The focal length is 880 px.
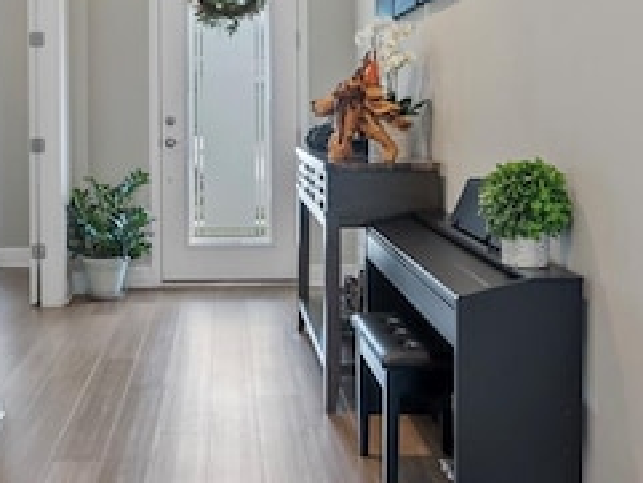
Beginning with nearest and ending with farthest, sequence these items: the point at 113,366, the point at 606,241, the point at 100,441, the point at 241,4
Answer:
the point at 606,241
the point at 100,441
the point at 113,366
the point at 241,4

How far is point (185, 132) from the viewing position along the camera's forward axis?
543 cm

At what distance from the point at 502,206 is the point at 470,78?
948mm

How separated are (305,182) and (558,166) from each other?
2.24 meters

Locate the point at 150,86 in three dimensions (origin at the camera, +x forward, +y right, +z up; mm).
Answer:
(5361, -1066, 964)

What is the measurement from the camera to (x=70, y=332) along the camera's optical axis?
176 inches

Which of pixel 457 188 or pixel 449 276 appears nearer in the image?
pixel 449 276

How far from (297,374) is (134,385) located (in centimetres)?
68

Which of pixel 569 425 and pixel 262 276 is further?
pixel 262 276

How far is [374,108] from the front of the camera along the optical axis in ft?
11.7

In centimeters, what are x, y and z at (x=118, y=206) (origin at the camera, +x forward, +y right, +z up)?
(526, -123, 21)

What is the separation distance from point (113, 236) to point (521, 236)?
3432 mm

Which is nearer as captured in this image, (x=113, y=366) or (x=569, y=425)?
(x=569, y=425)

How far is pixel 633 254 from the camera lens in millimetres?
1834

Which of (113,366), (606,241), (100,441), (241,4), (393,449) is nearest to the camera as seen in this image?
(606,241)

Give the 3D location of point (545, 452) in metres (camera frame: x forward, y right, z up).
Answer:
(2.09, 0.48, -0.45)

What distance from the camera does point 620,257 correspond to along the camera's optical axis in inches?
74.6

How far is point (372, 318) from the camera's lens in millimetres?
2989

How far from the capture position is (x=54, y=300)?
5013 mm

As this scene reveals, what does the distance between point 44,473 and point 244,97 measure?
3.13 m

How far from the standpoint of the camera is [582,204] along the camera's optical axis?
6.79 ft

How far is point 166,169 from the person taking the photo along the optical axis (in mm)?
5441

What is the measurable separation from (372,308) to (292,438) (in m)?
0.69
